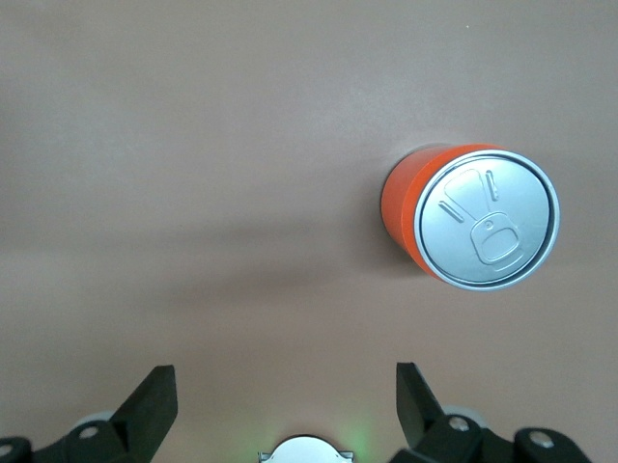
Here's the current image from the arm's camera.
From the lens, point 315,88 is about 598 millimeters away.
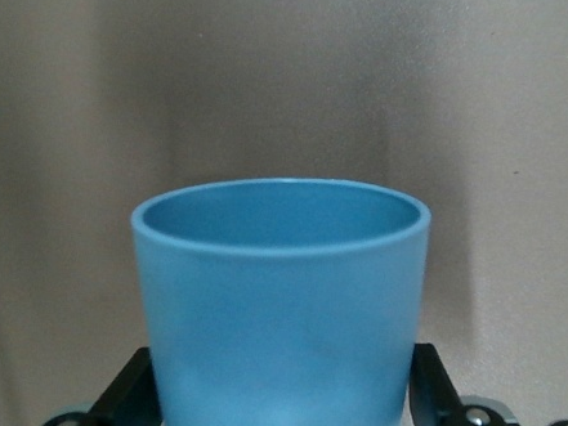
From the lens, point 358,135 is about 186 millimeters away.
